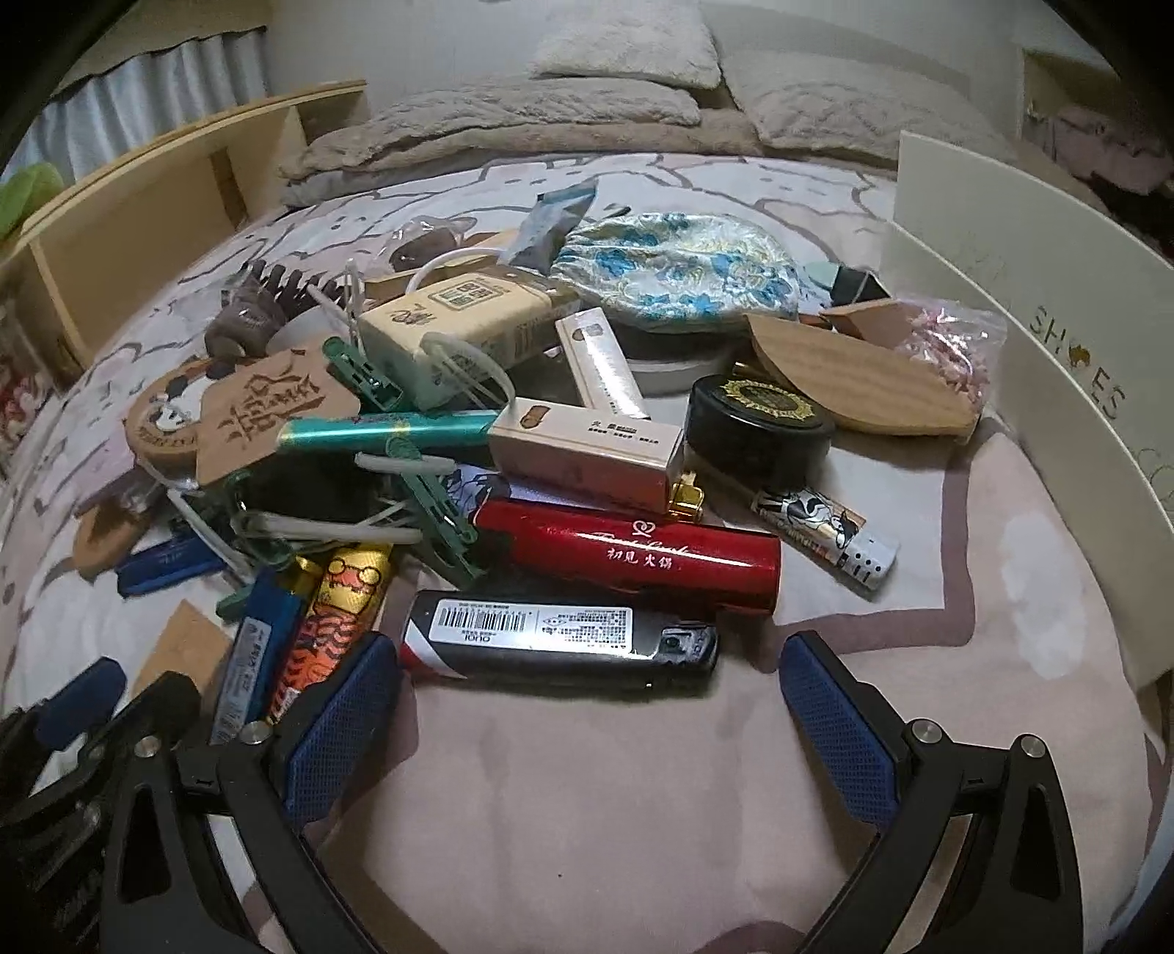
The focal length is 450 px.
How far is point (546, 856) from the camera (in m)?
0.08
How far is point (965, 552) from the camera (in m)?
0.11
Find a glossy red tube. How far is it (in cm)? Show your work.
Position in the image: (715, 568)
Edge pixels: (497, 538), (779, 577)
Apparent size = sqrt((779 - 497)**2 + (577 - 538)**2) = 285 px
Physical size ~ 7.2 cm
Distance from the camera = focal length * physical size / apparent size = 450 * 7.2 / 285 = 11.4 cm
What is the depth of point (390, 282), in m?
0.23
